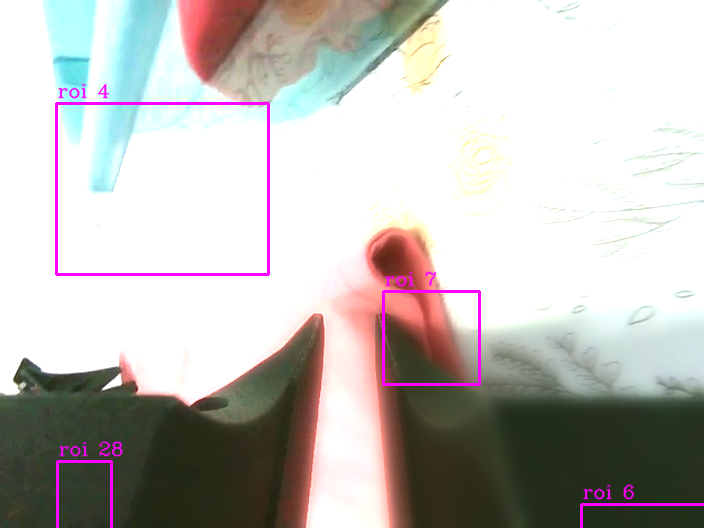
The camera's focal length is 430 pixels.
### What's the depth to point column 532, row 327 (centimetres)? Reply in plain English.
About 10.9 centimetres.

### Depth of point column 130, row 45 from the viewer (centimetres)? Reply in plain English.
About 6.9 centimetres.

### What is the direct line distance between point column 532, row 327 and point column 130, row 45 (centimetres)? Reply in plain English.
Roughly 10.4 centimetres in a straight line.

